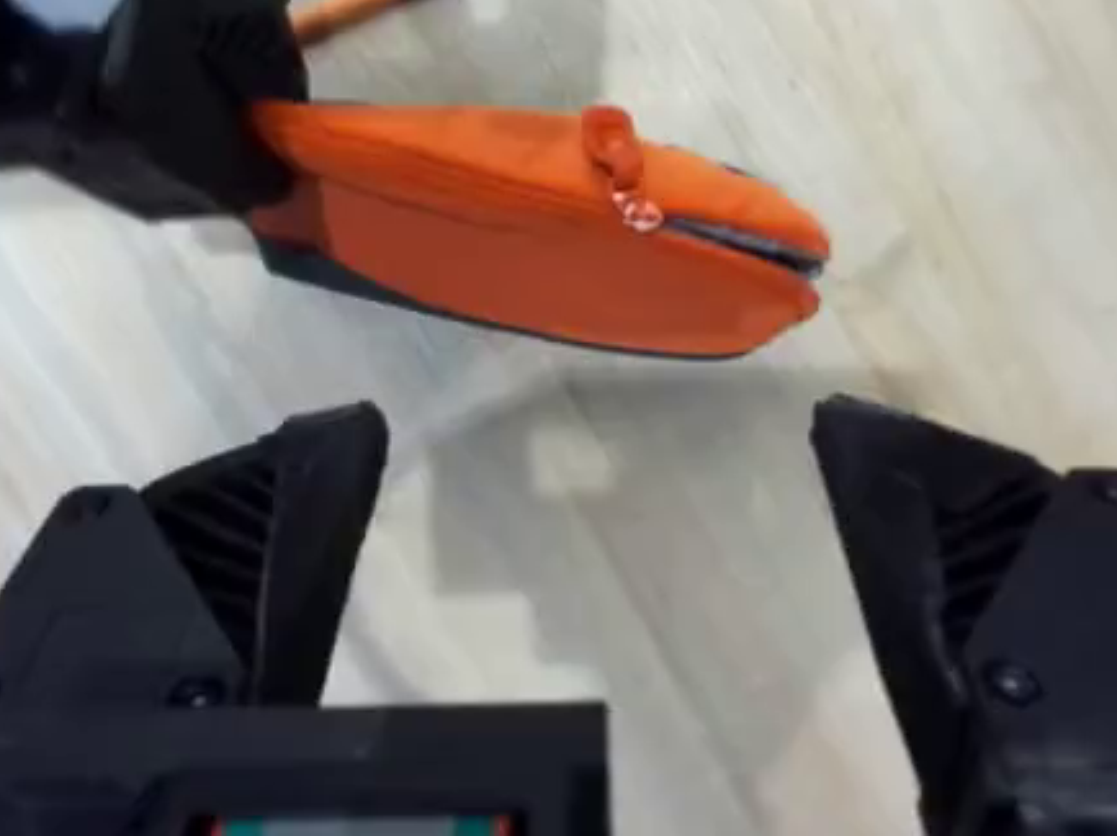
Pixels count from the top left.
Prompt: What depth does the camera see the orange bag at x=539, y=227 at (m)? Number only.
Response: 0.315

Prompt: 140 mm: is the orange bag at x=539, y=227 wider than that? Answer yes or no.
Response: No

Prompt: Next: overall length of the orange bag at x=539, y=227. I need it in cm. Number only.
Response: 18.8

